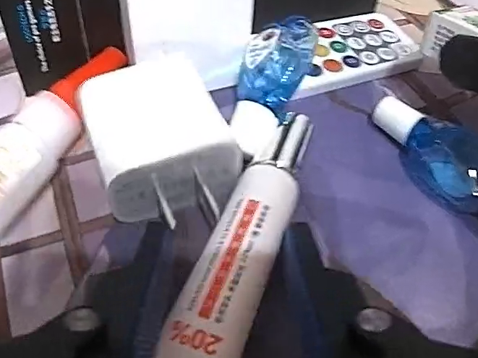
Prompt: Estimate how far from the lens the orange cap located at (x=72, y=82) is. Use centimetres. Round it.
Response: 15 centimetres

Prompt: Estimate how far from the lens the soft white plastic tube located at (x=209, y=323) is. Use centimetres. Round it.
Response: 10 centimetres

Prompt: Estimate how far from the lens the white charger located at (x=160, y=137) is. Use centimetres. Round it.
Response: 13 centimetres

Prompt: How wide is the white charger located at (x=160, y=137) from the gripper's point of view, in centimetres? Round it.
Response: 4 centimetres

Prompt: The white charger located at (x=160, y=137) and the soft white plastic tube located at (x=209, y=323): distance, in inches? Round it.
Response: 2 inches

